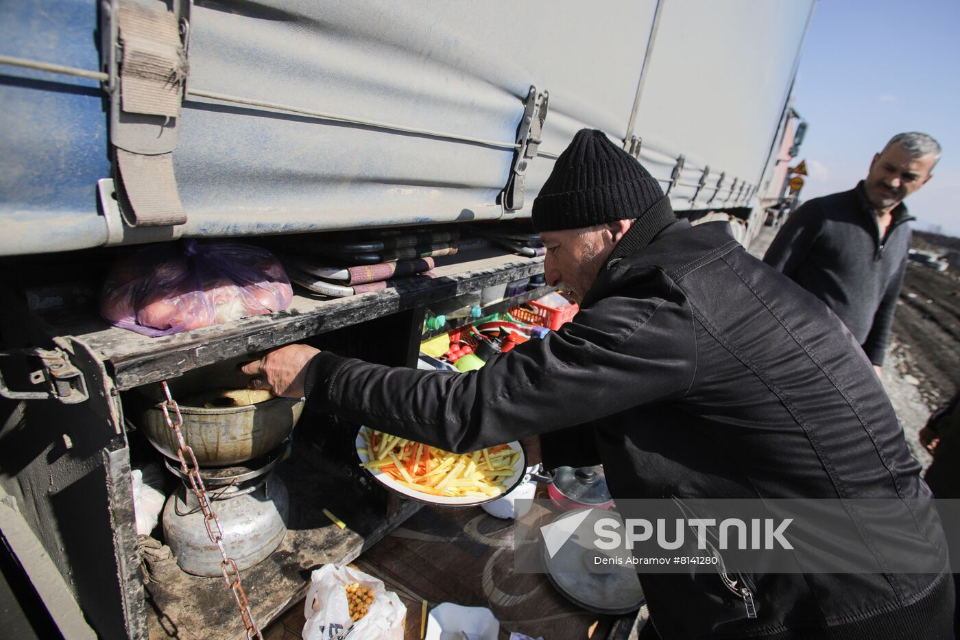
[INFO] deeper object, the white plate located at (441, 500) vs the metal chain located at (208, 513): The white plate
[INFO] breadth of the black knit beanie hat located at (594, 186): 18.8 centimetres
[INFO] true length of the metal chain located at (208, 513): 43.1 centimetres
